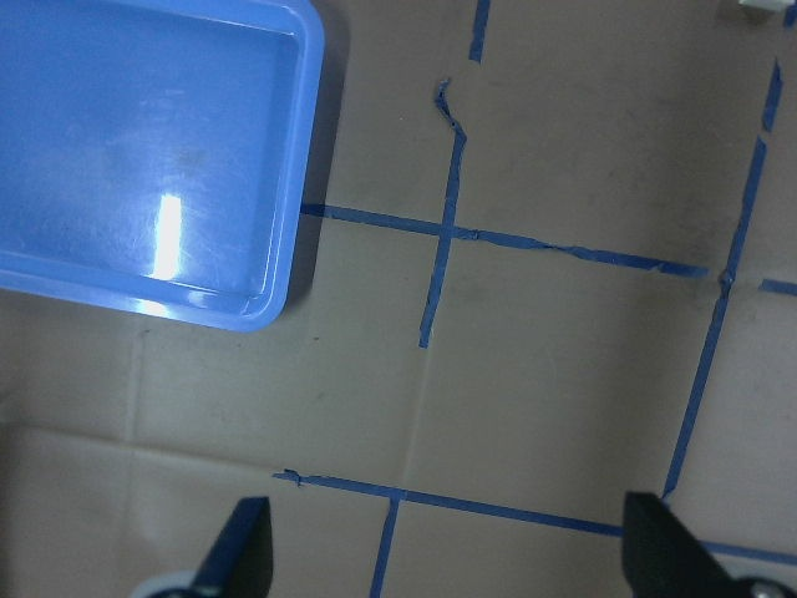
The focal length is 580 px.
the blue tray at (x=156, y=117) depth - 18.6 in.
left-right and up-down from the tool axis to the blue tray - 8.4 in to the left, 6.7 in up.
